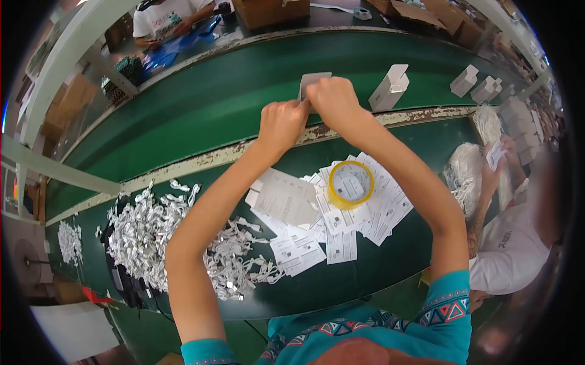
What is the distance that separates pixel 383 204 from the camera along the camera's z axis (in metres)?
0.382

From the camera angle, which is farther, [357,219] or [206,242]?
[357,219]

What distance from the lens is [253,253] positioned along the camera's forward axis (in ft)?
1.294

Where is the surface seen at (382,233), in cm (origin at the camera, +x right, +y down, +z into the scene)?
(22.2, 13.1, 37.6)

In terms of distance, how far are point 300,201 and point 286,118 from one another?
0.180m

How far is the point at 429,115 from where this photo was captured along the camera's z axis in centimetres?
42.5

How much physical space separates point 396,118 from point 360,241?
344 millimetres

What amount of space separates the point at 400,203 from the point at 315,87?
1.059 ft

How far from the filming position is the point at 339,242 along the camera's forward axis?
0.389 meters

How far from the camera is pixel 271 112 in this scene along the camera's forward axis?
1.081 ft

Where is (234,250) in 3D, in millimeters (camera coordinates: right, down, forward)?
(-113, 163, 384)

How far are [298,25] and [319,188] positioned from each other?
0.667 meters

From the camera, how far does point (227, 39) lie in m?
0.555

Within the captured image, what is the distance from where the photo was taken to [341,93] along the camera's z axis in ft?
0.914

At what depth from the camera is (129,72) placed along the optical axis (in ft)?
1.545

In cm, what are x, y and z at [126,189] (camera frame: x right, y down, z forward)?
(-52.0, 4.0, 44.7)

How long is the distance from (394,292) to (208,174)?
1306mm

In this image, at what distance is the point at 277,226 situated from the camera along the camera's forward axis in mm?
404

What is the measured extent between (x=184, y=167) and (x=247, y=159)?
0.235 metres
